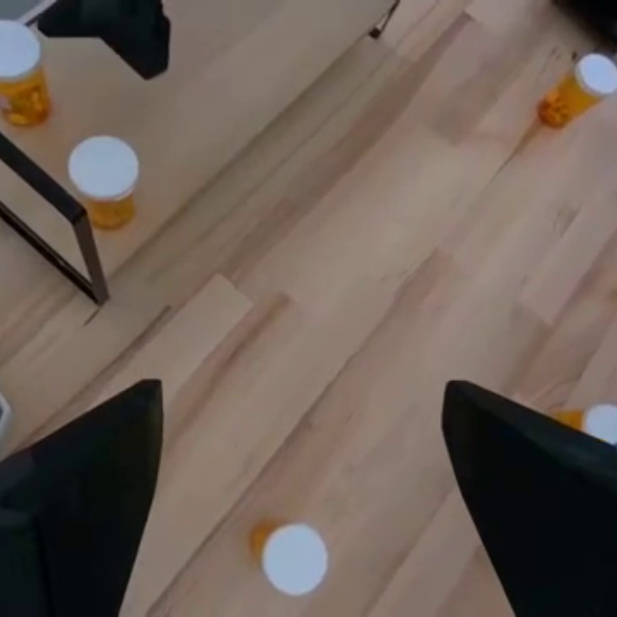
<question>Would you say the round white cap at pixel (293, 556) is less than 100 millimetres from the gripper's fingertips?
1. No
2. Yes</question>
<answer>1. No</answer>
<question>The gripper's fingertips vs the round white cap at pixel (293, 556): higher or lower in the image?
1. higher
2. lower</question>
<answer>1. higher</answer>
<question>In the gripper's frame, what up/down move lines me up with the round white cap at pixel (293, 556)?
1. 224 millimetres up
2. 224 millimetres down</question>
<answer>2. 224 millimetres down</answer>
